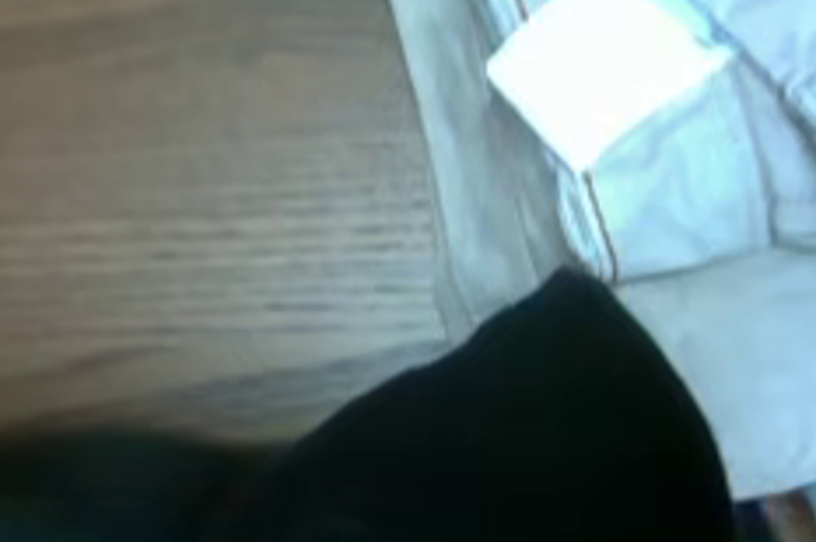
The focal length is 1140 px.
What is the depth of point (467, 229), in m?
0.28
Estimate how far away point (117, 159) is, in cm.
32.4
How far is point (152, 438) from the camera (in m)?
0.31
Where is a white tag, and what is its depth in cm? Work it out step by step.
Location: (600, 61)
Edges: (529, 125), (664, 8)
Size in pixels = √((664 − 529)² + (125 − 8)²) = 179 px
Actual size ≈ 3.5 cm
Distance = focal length × actual size / size in pixels = 1140 × 3.5 / 179 = 22.3 cm
